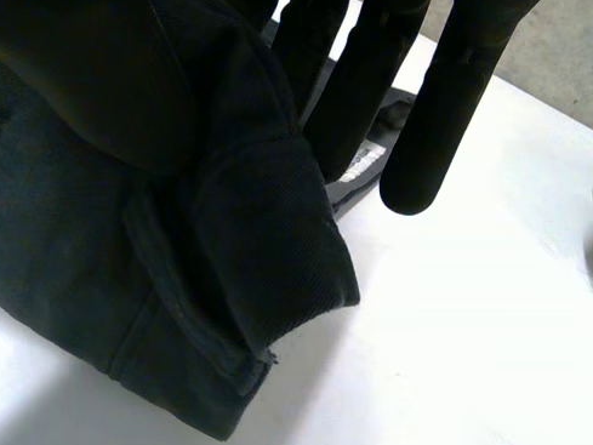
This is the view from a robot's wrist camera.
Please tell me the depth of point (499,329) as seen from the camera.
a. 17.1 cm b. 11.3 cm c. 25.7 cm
c.
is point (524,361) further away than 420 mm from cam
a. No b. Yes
a.
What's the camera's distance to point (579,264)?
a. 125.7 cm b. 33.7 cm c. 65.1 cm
b.
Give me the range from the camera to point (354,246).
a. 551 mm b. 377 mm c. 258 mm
c.
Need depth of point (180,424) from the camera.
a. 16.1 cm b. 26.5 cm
a.
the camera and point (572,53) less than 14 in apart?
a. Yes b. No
b.
